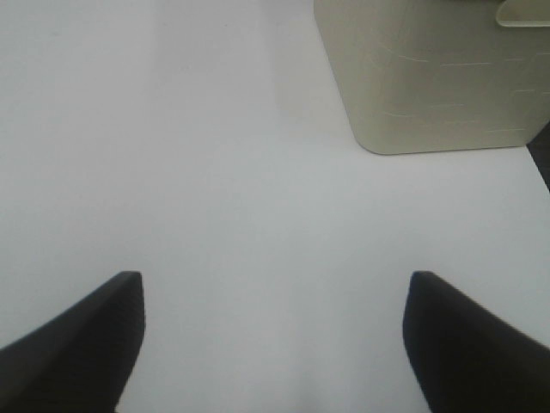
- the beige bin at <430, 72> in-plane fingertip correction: 5.3 inches right; 1.4 inches up
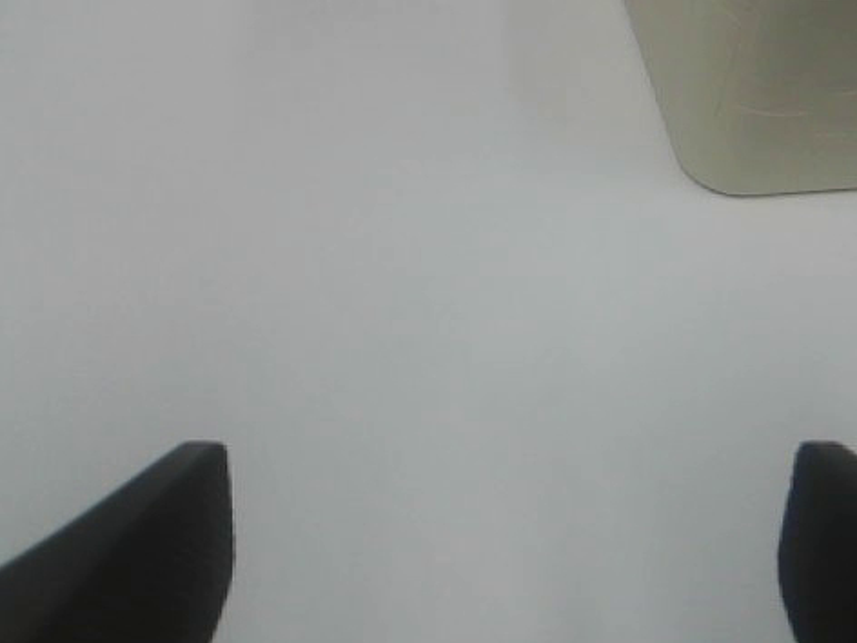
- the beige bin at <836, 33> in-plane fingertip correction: 5.4 inches right; 1.2 inches up
